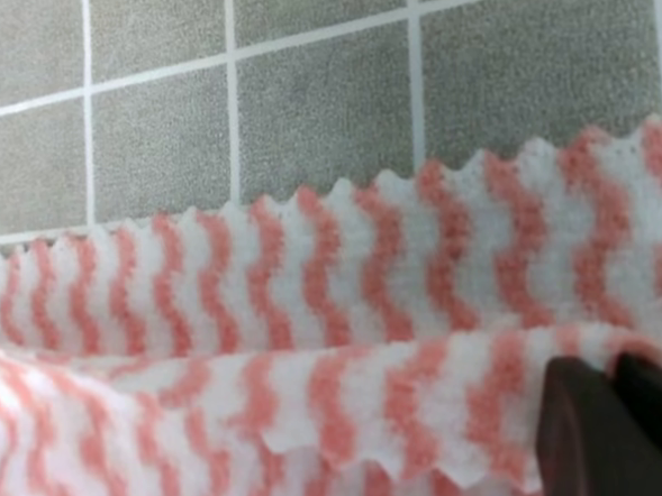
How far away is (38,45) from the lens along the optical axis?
202mm

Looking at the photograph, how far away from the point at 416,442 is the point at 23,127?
0.482ft

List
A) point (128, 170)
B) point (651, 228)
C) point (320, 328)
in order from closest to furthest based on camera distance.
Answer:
point (651, 228), point (320, 328), point (128, 170)

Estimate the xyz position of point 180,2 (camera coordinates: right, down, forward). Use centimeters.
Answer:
(-3.9, -6.3, 17.9)

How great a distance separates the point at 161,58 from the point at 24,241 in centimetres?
6.8

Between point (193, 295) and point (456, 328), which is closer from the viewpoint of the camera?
point (456, 328)

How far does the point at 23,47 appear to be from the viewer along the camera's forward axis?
0.673 feet

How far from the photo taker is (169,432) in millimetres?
165

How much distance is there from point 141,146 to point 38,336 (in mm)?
61

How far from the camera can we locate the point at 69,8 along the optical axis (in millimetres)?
197

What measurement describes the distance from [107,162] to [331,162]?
68mm

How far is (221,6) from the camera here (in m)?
0.173

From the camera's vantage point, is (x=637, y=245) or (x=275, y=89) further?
(x=275, y=89)

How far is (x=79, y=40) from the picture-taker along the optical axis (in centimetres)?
19.5

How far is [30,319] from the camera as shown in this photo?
0.638 ft

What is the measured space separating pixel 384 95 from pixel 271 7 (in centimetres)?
3.9

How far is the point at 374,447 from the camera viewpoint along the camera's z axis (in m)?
0.141

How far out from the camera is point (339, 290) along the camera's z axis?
15.4 cm

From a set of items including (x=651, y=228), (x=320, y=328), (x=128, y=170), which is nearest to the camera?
(x=651, y=228)

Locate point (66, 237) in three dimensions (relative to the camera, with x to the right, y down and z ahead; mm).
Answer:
(-73, -3, 190)

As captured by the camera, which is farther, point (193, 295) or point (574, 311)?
point (193, 295)

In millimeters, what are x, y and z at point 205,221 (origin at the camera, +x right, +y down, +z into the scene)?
(-31, -7, 170)

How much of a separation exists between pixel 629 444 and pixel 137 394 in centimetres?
12.0
